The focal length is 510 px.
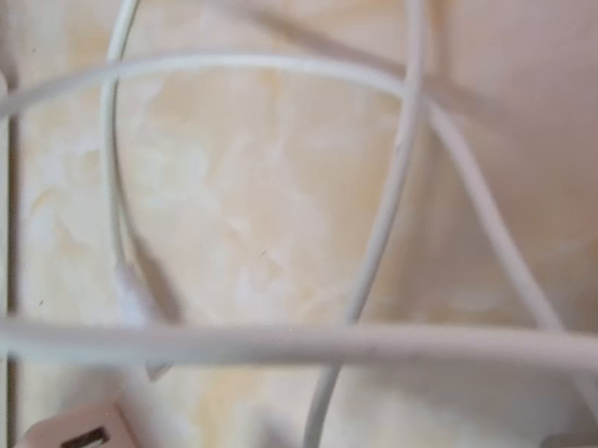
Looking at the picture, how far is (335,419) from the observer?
128 millimetres

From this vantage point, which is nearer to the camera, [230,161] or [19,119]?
[230,161]

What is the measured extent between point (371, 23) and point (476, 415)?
8.5 cm

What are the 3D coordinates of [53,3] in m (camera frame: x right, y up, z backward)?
(-0.078, 0.069, -0.193)

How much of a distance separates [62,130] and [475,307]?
0.499ft

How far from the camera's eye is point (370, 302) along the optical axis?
0.119 m

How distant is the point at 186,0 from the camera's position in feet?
0.502

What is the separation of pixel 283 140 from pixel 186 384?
75 millimetres

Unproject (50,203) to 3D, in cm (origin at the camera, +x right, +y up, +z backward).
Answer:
(-8.1, 0.7, -19.9)

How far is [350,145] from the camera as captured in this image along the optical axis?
4.75 inches

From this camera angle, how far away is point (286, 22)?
0.429ft

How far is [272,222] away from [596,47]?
0.086 meters

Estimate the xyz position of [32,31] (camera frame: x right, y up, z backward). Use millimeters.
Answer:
(-88, 62, -201)

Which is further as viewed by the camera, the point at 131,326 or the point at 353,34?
the point at 131,326

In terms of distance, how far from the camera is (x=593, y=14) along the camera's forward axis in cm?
8.4

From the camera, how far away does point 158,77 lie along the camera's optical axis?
6.38 inches

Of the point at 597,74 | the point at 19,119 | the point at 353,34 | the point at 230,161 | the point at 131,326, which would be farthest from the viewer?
the point at 19,119

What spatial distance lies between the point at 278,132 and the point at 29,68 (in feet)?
0.374

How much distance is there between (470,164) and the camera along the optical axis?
0.101 m

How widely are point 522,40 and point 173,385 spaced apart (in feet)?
0.436

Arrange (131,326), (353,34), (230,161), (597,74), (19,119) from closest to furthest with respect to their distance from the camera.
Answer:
1. (597,74)
2. (353,34)
3. (230,161)
4. (131,326)
5. (19,119)

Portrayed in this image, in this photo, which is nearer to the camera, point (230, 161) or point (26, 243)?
point (230, 161)

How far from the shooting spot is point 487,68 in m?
0.098
